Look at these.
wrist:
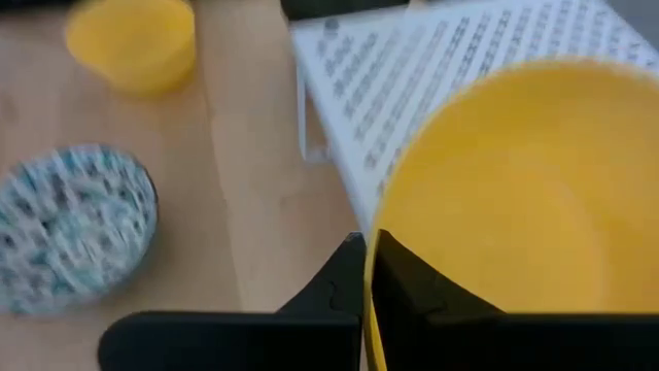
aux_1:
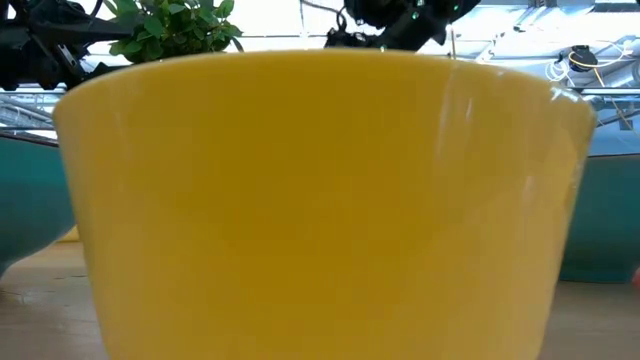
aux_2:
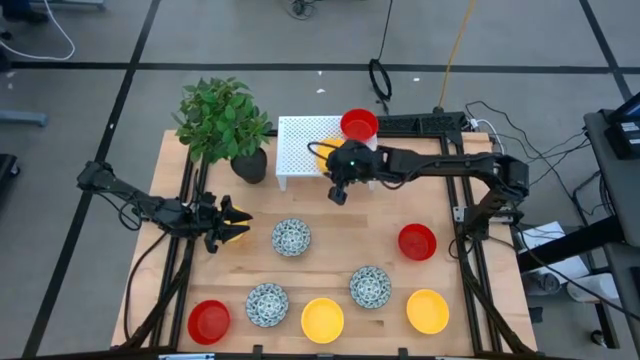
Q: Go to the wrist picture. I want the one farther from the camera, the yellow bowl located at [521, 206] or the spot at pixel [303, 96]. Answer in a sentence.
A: Of the yellow bowl located at [521, 206] and the spot at pixel [303, 96], the one sitting further away is the spot at pixel [303, 96].
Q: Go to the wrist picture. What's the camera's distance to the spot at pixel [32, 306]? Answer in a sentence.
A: From the lens, the spot at pixel [32, 306] is about 21.2 cm away.
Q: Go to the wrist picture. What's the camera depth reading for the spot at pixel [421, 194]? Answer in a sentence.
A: The spot at pixel [421, 194] sits 12.5 cm from the camera.
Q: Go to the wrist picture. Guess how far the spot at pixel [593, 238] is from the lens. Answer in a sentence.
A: The camera depth at the spot at pixel [593, 238] is 13.7 cm.
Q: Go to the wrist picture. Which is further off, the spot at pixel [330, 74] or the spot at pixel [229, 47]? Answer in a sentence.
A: Of the spot at pixel [330, 74] and the spot at pixel [229, 47], the one sitting further away is the spot at pixel [229, 47].
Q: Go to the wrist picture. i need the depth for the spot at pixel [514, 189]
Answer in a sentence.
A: Measured from the camera, the spot at pixel [514, 189] is 13.3 cm away.
